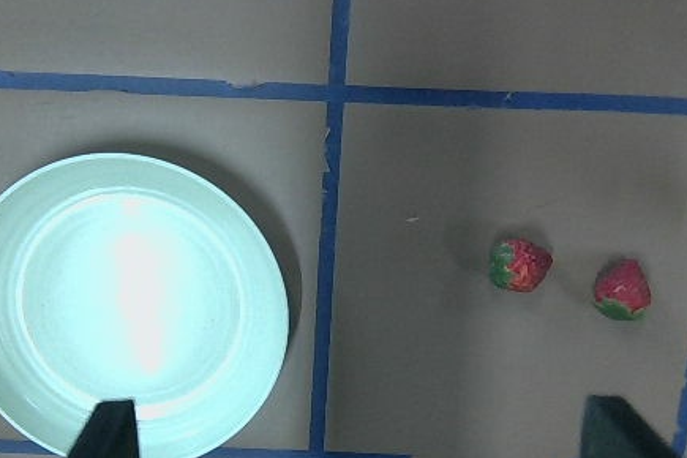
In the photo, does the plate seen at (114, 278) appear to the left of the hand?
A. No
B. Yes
B
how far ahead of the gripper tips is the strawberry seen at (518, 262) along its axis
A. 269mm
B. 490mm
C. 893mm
A
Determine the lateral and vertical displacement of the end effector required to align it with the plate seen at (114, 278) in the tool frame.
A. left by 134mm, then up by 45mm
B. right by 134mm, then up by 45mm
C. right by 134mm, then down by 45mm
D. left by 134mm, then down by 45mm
D
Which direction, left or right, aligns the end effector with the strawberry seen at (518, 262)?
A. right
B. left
A
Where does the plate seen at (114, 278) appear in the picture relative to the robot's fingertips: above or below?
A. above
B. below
A
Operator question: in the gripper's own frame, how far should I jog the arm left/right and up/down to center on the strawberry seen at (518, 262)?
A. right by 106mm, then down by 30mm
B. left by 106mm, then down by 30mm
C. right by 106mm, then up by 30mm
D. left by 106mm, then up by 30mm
A
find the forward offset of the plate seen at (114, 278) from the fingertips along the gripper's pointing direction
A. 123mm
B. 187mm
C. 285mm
C
